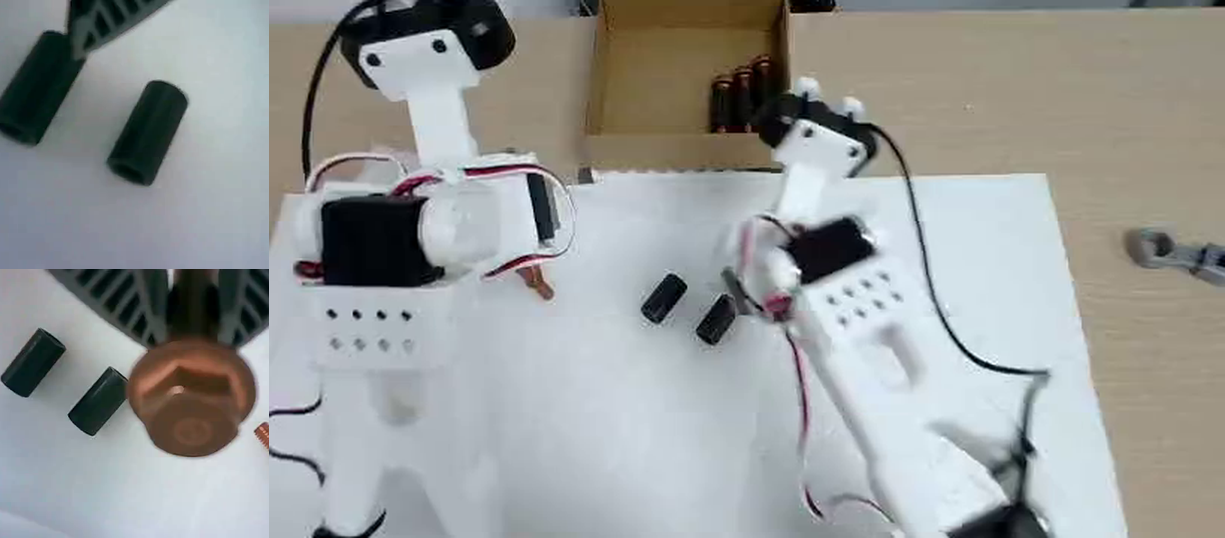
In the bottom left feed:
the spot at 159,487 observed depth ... 11.3 inches.
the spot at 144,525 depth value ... 11.2 inches.
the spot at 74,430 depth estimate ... 11.1 inches.
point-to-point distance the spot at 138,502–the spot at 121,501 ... 0.8 inches.
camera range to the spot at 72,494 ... 11.0 inches.
